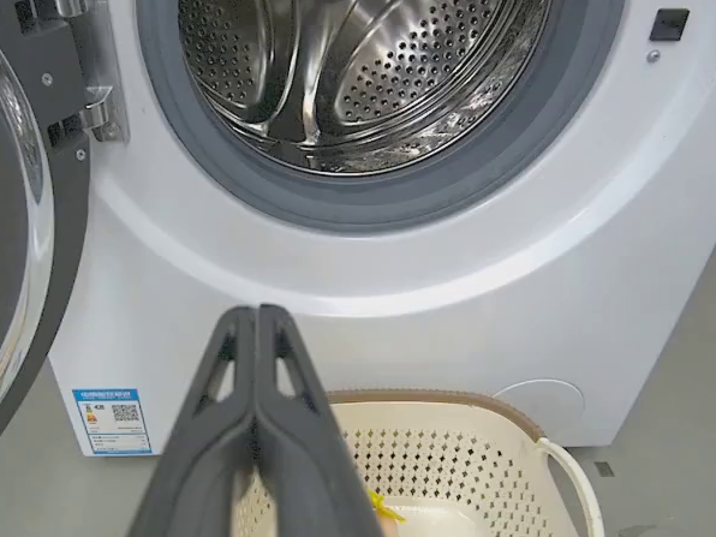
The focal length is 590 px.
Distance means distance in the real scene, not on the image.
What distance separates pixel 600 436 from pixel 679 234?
0.883ft

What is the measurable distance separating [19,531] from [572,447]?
2.120 feet

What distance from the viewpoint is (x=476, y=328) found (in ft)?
1.858

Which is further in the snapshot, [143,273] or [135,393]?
[135,393]

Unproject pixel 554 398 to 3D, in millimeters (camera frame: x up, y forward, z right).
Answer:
(-137, 640, 201)

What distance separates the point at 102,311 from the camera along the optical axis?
507mm

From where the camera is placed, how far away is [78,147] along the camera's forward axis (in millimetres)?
376

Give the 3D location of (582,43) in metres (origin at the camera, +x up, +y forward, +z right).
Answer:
(0.160, 0.447, 0.158)

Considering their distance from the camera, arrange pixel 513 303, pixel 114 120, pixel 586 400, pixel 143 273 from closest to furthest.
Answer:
pixel 114 120, pixel 143 273, pixel 513 303, pixel 586 400

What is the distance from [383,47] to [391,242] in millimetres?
373

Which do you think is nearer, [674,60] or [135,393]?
[674,60]

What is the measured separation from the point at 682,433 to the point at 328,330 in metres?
0.503

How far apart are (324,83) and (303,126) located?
0.066 metres

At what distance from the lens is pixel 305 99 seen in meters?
0.816

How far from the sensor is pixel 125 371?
55.2 centimetres

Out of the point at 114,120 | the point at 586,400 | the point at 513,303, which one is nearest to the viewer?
the point at 114,120

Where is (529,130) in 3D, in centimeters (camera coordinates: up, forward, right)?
(10.7, 48.4, 13.1)

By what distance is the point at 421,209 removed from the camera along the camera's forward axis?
511mm

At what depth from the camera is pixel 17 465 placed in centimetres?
64.2

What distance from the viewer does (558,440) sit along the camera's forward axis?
2.250 feet

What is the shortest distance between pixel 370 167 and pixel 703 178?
0.262 m

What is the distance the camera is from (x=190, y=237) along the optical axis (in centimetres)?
49.7

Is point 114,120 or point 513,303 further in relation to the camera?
point 513,303
